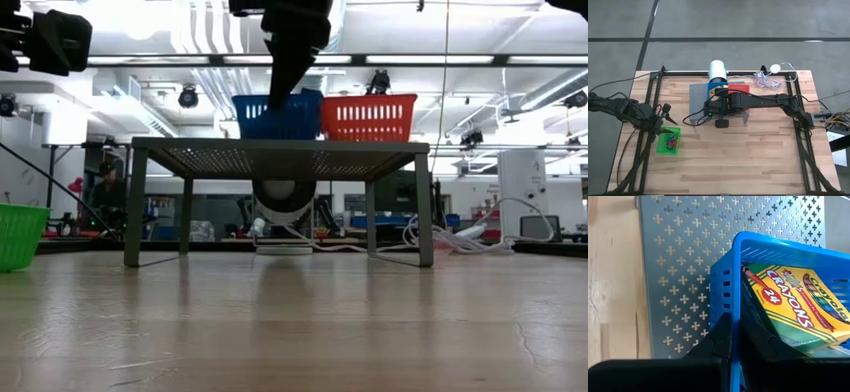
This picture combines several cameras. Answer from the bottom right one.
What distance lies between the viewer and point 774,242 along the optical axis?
0.366 ft

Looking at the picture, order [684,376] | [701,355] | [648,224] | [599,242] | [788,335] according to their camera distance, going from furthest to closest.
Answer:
1. [599,242]
2. [648,224]
3. [788,335]
4. [701,355]
5. [684,376]

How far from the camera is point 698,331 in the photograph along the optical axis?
0.153 m

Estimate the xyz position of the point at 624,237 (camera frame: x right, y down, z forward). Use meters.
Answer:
(-0.130, -0.078, 0.244)

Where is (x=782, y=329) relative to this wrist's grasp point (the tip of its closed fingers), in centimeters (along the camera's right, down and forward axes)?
(2.8, 0.5, 0.3)

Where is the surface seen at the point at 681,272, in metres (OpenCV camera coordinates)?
(-0.031, -0.017, 0.145)

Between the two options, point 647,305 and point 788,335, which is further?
point 647,305

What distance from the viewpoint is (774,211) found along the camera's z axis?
18.4 cm

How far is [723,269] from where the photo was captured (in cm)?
12.2

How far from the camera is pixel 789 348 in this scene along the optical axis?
0.065 m

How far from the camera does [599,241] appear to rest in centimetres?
23.2

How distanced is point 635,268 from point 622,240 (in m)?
0.041

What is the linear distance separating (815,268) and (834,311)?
0.053 meters

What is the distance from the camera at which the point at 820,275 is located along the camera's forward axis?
18.0 cm

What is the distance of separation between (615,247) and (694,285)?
0.523ft

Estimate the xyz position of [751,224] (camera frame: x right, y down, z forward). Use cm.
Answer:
(3.2, -6.8, 17.3)

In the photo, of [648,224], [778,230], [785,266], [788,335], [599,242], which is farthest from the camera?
[599,242]

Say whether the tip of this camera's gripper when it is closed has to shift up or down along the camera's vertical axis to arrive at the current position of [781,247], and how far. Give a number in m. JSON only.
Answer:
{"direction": "up", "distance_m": 0.049}

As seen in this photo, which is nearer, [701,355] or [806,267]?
[701,355]

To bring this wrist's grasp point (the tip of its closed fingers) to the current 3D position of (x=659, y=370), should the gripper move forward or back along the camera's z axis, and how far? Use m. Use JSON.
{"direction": "back", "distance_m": 0.075}

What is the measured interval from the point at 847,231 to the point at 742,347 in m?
2.426

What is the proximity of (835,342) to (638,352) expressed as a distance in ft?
0.804

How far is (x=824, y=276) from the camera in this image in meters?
0.179

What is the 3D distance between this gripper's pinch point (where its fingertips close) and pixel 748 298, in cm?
2.7

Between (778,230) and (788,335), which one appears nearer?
(788,335)

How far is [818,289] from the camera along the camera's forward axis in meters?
0.153

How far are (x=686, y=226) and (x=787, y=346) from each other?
0.395 ft
